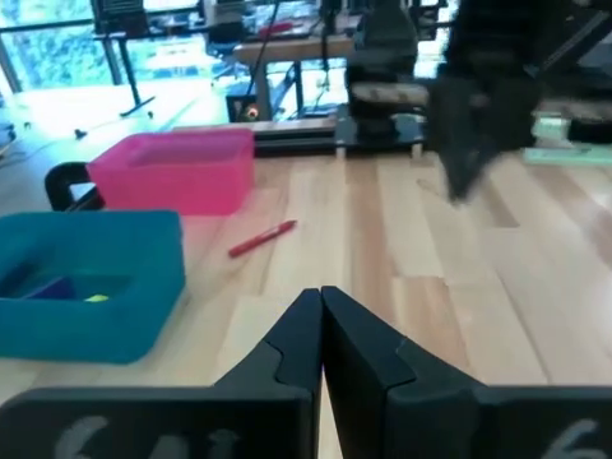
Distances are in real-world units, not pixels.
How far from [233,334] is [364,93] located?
203 mm

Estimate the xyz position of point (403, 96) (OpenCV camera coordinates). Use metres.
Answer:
(0.066, -0.091, 0.289)

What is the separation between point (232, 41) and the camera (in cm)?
339.1

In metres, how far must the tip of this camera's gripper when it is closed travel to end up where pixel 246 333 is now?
0.221

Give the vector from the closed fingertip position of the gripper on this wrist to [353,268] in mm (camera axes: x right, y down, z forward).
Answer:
(40, 15, 271)

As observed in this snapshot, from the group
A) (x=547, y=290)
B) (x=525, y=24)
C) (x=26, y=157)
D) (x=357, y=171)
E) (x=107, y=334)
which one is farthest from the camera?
(x=26, y=157)

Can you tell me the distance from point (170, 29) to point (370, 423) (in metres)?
4.001

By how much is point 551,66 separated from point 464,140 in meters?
0.405

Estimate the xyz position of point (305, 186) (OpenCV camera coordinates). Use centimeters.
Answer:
(-0.2, -5.5, 53.6)

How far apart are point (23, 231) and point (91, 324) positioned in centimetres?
17.6

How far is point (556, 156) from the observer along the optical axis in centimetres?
54.5

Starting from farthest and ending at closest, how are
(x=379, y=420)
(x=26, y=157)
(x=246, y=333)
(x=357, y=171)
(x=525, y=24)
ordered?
1. (x=26, y=157)
2. (x=357, y=171)
3. (x=246, y=333)
4. (x=525, y=24)
5. (x=379, y=420)

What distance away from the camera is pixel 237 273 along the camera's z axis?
38.5 cm

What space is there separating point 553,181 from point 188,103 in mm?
3512

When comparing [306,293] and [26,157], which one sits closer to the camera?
[306,293]

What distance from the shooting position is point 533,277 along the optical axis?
35.6 cm

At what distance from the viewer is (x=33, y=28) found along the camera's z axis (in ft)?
12.021

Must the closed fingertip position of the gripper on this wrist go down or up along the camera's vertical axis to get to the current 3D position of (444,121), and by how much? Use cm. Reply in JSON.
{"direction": "up", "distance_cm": 8.9}

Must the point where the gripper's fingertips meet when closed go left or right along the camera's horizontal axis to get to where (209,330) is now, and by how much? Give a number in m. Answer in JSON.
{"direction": "left", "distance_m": 0.079}

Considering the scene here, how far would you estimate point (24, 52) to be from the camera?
3764 millimetres

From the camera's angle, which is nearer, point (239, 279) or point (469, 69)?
point (469, 69)

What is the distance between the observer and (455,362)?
28.3 cm

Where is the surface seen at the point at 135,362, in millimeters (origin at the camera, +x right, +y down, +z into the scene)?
(-126, 99, 296)

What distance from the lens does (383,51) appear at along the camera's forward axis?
0.913 ft

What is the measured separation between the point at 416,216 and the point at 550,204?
0.468 ft

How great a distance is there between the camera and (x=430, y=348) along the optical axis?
0.969 ft

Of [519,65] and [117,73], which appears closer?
[519,65]
